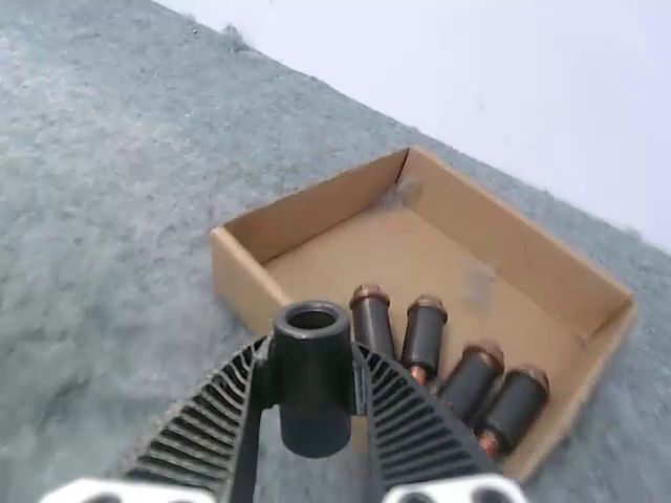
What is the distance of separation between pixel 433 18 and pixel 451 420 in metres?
0.350

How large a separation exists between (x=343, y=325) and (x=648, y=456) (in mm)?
191

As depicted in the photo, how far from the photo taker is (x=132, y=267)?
9.49 inches

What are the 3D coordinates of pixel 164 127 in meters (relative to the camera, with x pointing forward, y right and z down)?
(0.336, -0.129, -0.088)

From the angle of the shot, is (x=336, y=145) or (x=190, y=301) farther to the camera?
(x=336, y=145)

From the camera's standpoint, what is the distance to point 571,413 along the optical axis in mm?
184

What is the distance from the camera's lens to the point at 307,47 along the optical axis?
433 mm

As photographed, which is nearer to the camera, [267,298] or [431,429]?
[431,429]

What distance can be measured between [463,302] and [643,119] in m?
0.191

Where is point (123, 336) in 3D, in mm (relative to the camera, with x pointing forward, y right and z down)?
(212, -99, 38)

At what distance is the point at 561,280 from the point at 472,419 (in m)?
0.107

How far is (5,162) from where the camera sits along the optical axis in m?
0.277

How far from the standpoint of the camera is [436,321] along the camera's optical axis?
0.763 feet

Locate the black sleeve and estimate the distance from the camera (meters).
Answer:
(311, 377), 0.116 meters

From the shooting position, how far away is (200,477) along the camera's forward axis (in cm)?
7.7

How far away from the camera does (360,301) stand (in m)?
0.235

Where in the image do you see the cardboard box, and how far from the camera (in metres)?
[316,215], 0.272 metres

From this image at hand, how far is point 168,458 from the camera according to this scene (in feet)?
0.261

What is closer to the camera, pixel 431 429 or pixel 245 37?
pixel 431 429
